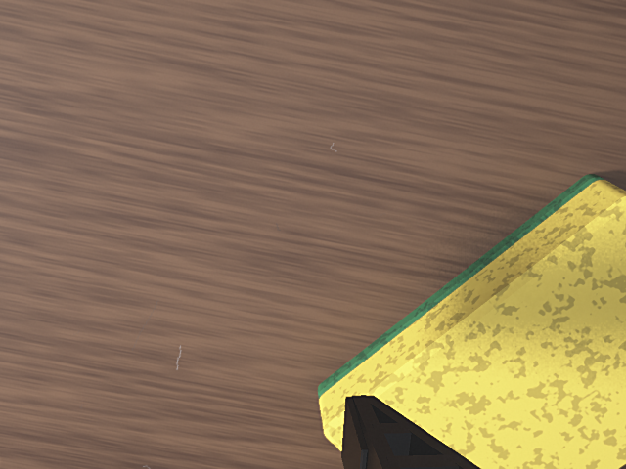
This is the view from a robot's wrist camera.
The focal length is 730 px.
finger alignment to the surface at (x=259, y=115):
2.5cm right, 5.3cm up
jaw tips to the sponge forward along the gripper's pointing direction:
4.4cm
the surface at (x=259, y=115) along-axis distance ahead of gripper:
8.1cm
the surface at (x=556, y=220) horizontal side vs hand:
Right
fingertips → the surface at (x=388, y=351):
9.1cm
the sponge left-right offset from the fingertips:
10.2cm right
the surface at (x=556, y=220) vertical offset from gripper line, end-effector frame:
2.6cm up
